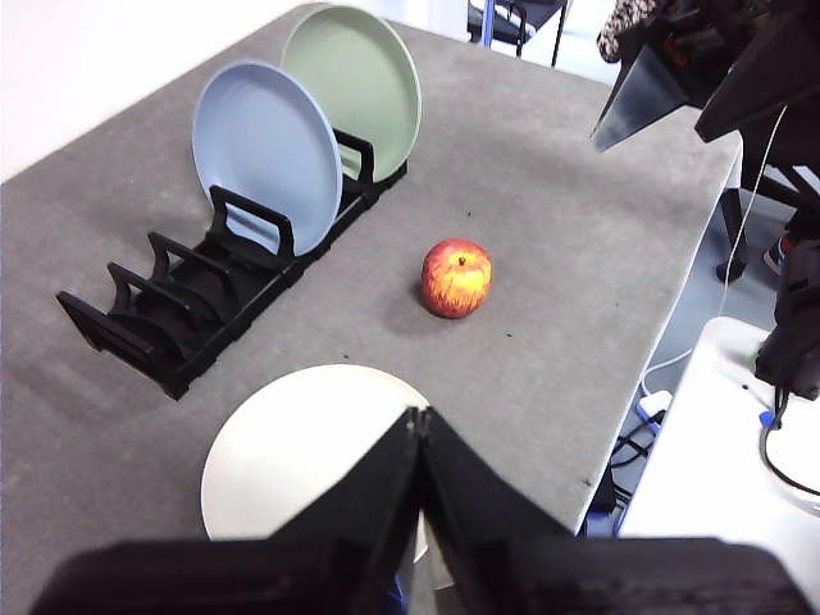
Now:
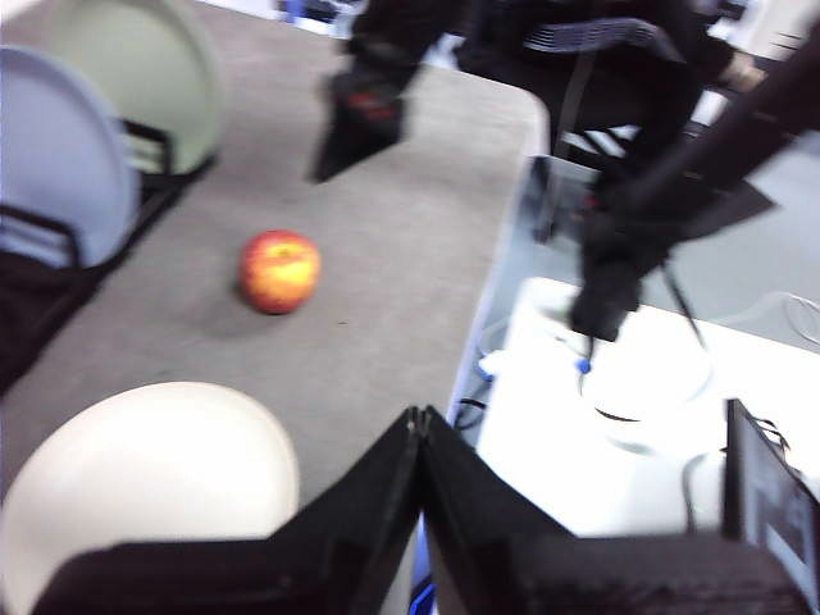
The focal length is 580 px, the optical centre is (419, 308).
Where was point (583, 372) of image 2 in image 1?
[769, 427]
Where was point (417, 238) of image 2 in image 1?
[593, 261]
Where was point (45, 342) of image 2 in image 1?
[254, 316]
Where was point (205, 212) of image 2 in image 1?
[395, 217]
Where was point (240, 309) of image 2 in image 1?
[416, 309]
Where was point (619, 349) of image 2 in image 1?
[811, 405]
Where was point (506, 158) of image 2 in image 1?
[698, 187]
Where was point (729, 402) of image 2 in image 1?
out of view
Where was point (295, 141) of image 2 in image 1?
[482, 157]
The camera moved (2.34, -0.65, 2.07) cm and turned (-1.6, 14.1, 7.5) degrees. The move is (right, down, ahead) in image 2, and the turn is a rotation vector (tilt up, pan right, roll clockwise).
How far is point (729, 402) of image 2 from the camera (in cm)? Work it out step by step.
In image 1: out of view, so can't triangulate
Depth by eye ≈ 42.8 cm
